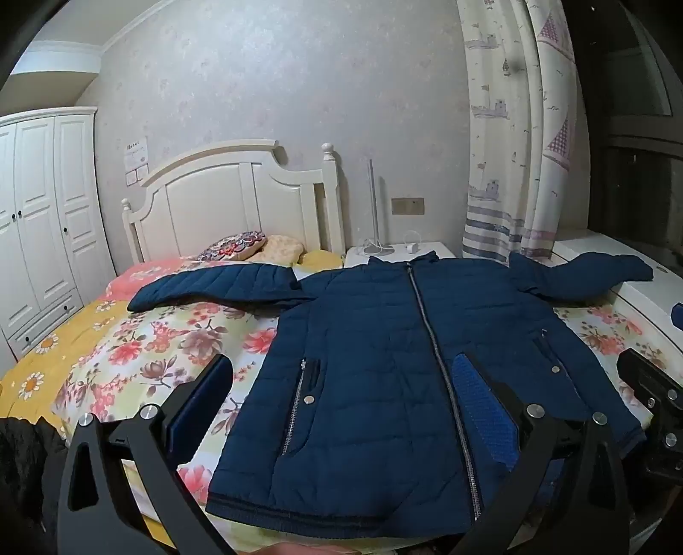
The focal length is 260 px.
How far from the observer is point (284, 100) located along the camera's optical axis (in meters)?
1.132

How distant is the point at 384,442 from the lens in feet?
0.761

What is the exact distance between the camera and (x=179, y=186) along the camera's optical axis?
51.46 inches

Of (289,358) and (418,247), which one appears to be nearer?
(289,358)

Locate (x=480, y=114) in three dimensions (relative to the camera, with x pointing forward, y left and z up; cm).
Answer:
(87.0, -59.8, 73.5)

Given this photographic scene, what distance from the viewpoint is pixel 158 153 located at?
127.0cm

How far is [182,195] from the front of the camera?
1331 millimetres

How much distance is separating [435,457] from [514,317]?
303mm

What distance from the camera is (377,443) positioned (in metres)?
0.232

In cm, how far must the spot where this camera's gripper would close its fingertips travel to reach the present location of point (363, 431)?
17.5

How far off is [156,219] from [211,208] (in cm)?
49.0

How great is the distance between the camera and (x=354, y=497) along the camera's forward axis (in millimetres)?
177

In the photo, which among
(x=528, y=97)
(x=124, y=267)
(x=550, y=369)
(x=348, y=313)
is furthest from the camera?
(x=124, y=267)

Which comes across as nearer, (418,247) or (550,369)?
(550,369)

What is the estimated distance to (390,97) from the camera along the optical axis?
1.085 metres

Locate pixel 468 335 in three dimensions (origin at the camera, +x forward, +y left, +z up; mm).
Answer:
(372, -194, -84)

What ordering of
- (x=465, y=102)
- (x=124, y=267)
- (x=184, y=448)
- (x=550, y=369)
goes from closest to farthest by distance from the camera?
1. (x=184, y=448)
2. (x=550, y=369)
3. (x=465, y=102)
4. (x=124, y=267)

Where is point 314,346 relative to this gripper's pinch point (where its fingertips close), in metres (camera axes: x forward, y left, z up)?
(0.275, 0.045, -0.068)

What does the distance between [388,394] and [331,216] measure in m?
1.136

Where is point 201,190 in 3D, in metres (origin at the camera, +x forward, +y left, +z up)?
(1.317, 0.830, 0.532)

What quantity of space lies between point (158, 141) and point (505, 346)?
2004 mm

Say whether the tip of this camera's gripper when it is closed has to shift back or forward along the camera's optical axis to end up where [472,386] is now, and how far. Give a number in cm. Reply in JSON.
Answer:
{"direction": "back", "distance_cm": 4.1}

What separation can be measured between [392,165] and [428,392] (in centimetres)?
120.9

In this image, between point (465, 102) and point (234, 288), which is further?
point (465, 102)

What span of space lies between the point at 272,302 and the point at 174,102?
1.627m

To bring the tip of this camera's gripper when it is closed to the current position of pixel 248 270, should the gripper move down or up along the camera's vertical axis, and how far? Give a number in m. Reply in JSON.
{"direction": "up", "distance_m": 0.063}

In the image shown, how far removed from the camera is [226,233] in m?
1.423
